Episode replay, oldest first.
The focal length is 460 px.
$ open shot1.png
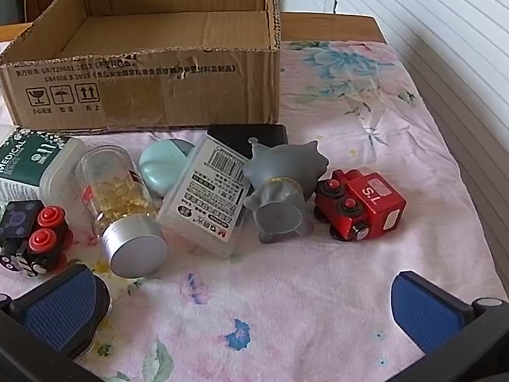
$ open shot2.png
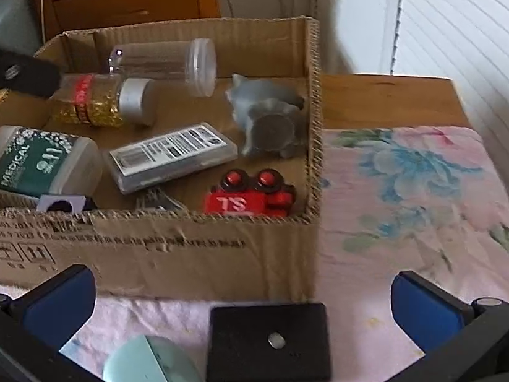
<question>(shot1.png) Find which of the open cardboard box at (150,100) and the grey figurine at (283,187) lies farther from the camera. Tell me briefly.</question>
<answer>It's the open cardboard box.</answer>
